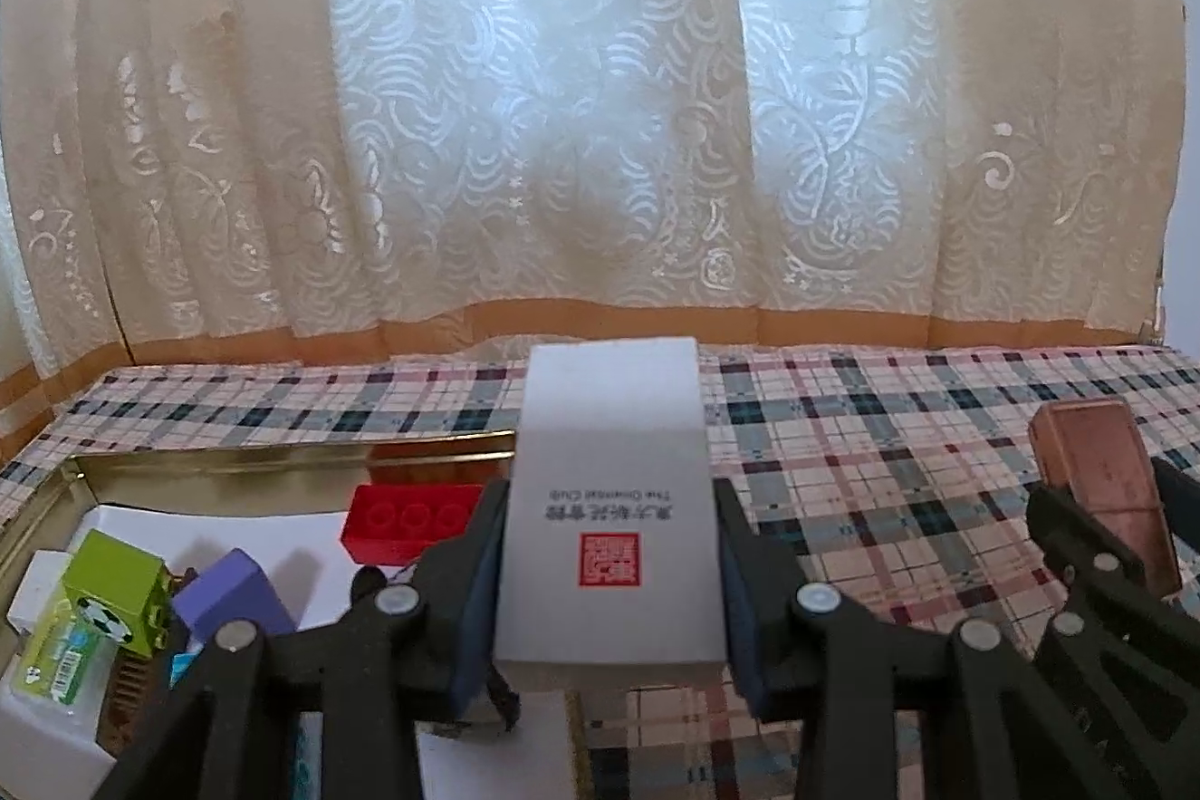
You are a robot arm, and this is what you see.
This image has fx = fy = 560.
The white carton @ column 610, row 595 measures 0.039 meters across.
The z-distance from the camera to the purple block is 0.153 meters.
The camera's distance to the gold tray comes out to 0.225 meters.
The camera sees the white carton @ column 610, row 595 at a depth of 0.090 meters.
